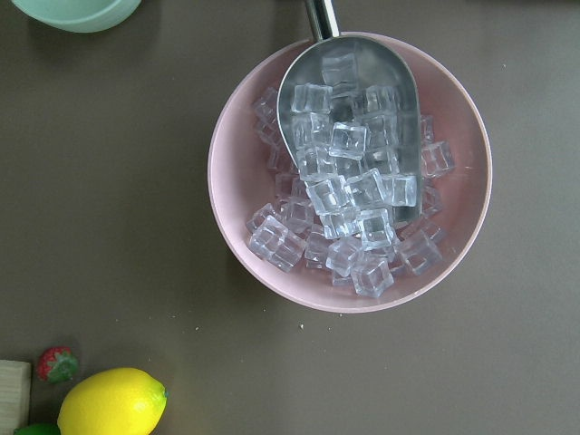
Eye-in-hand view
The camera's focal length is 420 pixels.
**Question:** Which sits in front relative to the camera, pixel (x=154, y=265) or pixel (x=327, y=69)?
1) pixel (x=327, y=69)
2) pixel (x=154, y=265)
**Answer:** 1

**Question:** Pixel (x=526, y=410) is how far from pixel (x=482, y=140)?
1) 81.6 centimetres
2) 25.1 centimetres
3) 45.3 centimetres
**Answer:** 2

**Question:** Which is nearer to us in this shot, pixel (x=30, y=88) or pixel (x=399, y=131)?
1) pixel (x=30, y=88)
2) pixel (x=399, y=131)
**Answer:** 2

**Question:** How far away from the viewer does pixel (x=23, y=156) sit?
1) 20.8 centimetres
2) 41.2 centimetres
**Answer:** 2

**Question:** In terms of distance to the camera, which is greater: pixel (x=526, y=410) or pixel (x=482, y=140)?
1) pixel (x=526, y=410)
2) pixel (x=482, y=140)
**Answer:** 1

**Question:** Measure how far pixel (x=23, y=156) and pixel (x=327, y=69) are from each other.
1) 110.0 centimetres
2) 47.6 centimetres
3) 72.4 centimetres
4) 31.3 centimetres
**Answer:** 4

